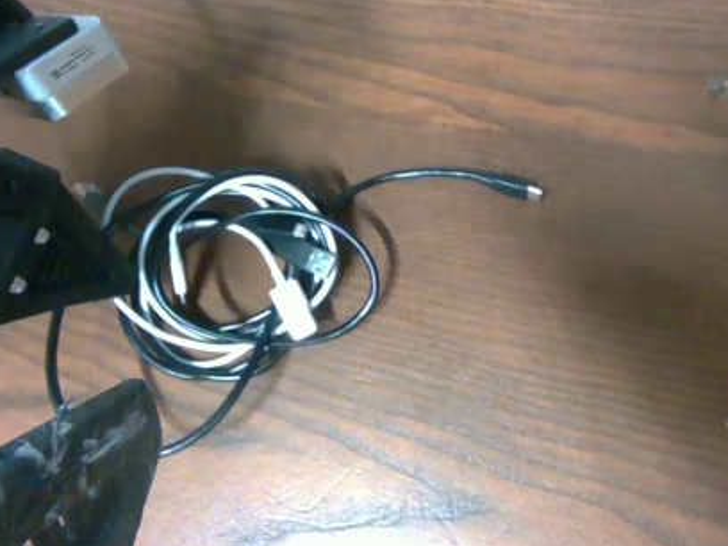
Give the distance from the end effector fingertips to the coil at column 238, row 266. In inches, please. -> 9.3
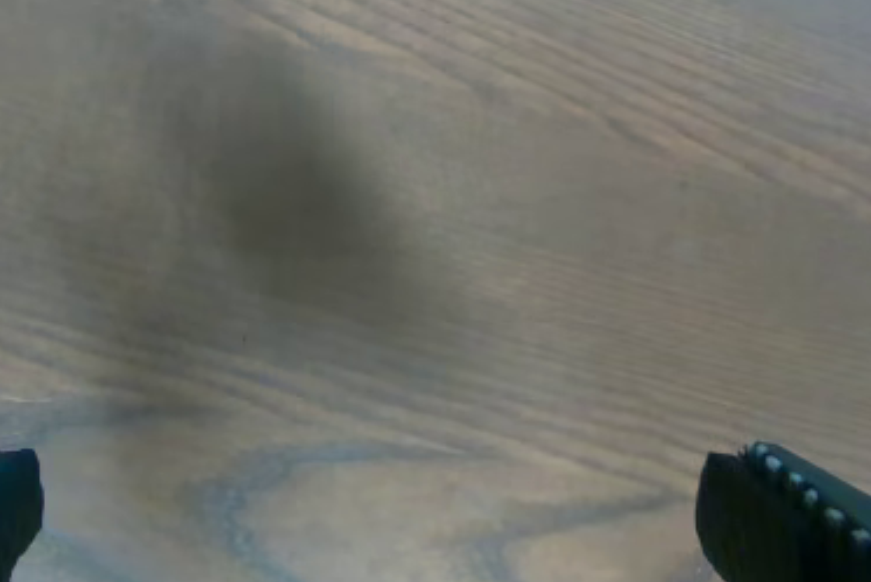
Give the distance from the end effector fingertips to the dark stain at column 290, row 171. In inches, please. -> 10.4
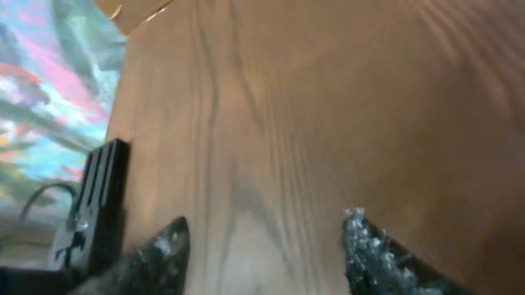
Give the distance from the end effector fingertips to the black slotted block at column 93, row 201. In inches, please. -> 12.1
